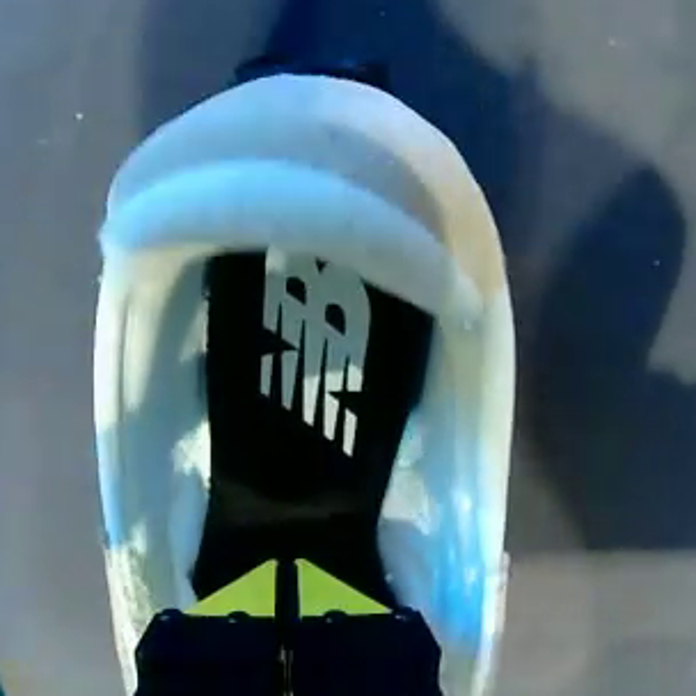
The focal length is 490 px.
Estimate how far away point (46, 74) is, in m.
0.143
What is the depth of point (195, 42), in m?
0.137
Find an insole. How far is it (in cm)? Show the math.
Pixel: (317, 353)
Edge pixels: (209, 423), (401, 432)
Size in the image = √((401 − 209)² + (432 − 423)²) = 192 px
Actual size ≈ 5.3 cm
Distance = focal length × actual size / size in the image = 490 × 5.3 / 192 = 13.5 cm
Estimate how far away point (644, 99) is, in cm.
12.4
